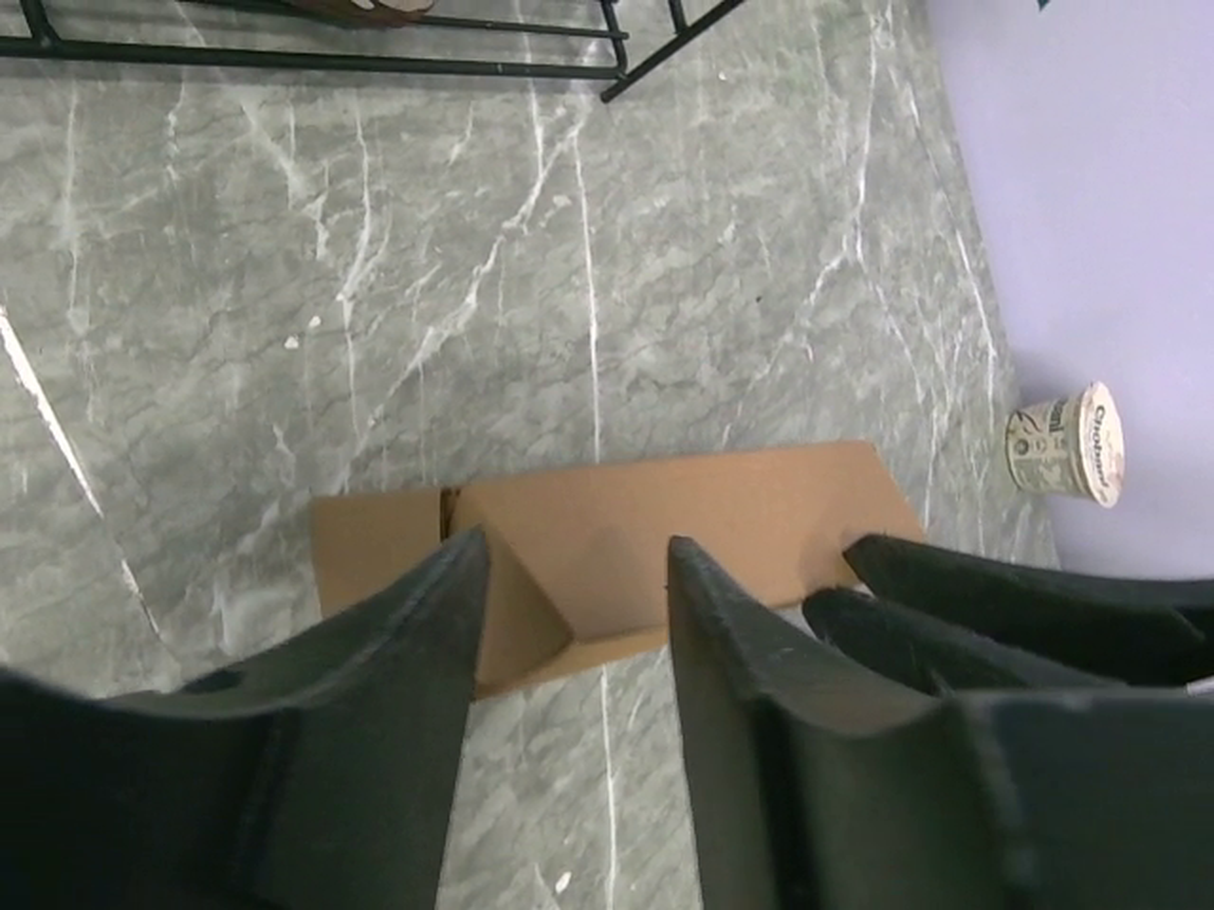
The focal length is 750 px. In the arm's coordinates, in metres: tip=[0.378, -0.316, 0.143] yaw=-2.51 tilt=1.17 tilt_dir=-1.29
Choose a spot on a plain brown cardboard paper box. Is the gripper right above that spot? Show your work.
Plain brown cardboard paper box: pixel (579, 535)
Spot straight below the gripper: (526, 550)
Gap right in the picture ≈ 0.015 m
Gap up in the picture ≈ 0.004 m
Picture right, in the arm's axes = (cos(yaw), sin(yaw)) = (cos(-2.51), sin(-2.51)) = (-0.807, -0.590)
Picture up, in the arm's axes = (-sin(yaw), cos(yaw)) = (0.590, -0.807)
Move = gap right × picture right + gap up × picture up = 0.015 × (-0.807, -0.590) + 0.004 × (0.590, -0.807) = (-0.010, -0.012) m
Goal = tip + move = (0.378, -0.316) + (-0.010, -0.012) = (0.368, -0.328) m
Length of the move = √((-0.010)² + (-0.012)²) = 0.016 m
Lined up (within 0.02 m)? 0.016 < 0.02, so yes
